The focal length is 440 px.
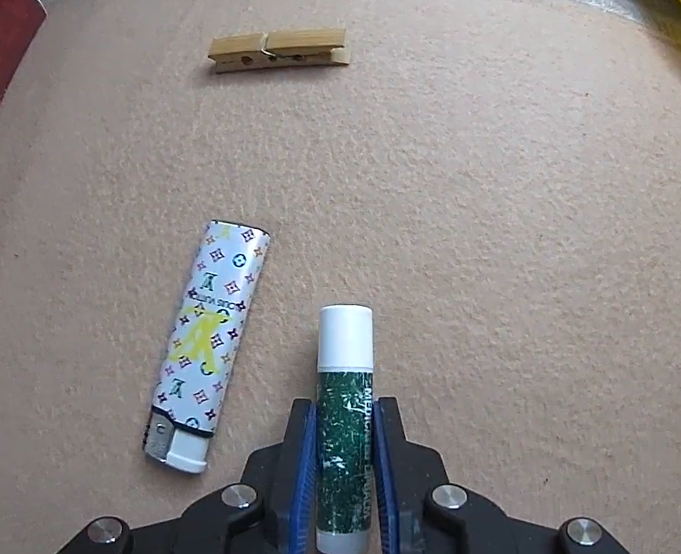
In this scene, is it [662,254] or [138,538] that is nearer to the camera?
[138,538]

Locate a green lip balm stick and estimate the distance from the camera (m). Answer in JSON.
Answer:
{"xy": [342, 431], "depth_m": 0.110}

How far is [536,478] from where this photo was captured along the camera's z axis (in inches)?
4.69

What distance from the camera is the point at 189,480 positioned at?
0.420ft

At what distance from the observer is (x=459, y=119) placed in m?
0.156

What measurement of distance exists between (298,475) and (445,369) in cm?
6.3

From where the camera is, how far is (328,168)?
0.507ft

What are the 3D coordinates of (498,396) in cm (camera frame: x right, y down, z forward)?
(4.9, 3.7, 12.8)

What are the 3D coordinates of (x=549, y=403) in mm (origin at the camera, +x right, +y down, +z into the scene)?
(67, 40, 125)

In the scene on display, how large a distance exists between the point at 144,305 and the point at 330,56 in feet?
0.397

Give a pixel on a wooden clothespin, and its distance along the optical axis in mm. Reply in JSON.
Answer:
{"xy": [279, 51], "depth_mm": 161}

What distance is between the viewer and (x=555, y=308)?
134mm

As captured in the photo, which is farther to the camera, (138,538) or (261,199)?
(261,199)

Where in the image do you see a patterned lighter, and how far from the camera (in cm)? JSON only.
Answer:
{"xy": [206, 344], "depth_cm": 13.0}

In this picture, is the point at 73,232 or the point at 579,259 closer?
the point at 579,259

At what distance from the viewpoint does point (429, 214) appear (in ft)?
0.480

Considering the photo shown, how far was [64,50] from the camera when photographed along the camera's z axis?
0.645 ft

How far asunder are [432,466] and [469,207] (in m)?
0.090

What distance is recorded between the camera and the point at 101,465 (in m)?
0.131

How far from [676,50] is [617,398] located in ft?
0.629
